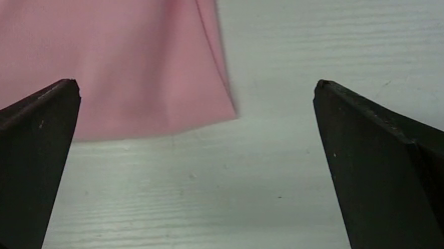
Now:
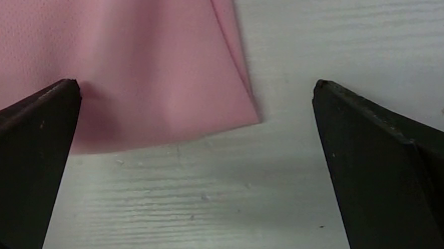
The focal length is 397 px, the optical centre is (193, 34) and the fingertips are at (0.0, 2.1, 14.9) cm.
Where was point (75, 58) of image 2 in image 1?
[95, 66]
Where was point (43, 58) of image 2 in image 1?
[71, 65]
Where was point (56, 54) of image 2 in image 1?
[81, 63]
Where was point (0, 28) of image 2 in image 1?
[40, 41]
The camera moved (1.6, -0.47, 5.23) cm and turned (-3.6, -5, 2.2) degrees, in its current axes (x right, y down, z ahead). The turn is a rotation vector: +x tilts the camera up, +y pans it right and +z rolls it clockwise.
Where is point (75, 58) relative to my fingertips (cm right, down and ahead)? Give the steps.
Same point in image 1: (95, 66)
Lens distortion: small
Corrected for the turn = (95, 66) rotated by (3.6, 5, -2.2) degrees = (132, 44)
Parallax in x = 132 − 75 = 57 px
Pixels from centre = 132 − 193 = -61 px
Depth = (focal length × move right − pixels from centre × move ahead) / parallax = (397 × 1.6 − (-61) × 5.23) / 57 = (635.2 − (-319.03)) / 57 = 954.23 / 57 = 16.7 cm
Right of the camera = (x − centre x) × depth / focal length = (75 − 193) × 16.7 / 397 = -5.0 cm
Down from the camera = (y − centre y) × depth / focal length = (58 − 34) × 16.7 / 397 = 1.0 cm
From the fingertips = (right, down, depth) − fingertips = (-5.0, 1.0, 16.7) − (0.0, 2.1, 14.9) = (-5.0, -1.1, 1.8) cm
Between the fingers? no
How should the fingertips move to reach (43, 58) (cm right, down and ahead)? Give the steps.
Same point in image 1: (71, 65)
Lens distortion: small
Corrected for the turn = (71, 65) rotated by (3.6, 5, -2.2) degrees = (109, 43)
Parallax in x = 109 − 43 = 66 px
Pixels from centre = 109 − 193 = -84 px
Depth = (focal length × move right − pixels from centre × move ahead) / parallax = (397 × 1.6 − (-84) × 5.23) / 66 = (635.2 − (-439.32)) / 66 = 1074.52 / 66 = 16.3 cm
Right of the camera = (x − centre x) × depth / focal length = (43 − 193) × 16.3 / 397 = -6.2 cm
Down from the camera = (y − centre y) × depth / focal length = (58 − 34) × 16.3 / 397 = 1.0 cm
From the fingertips = (right, down, depth) − fingertips = (-6.2, 1.0, 16.3) − (0.0, 2.1, 14.9) = (-6.2, -1.1, 1.4) cm
Between the fingers? no
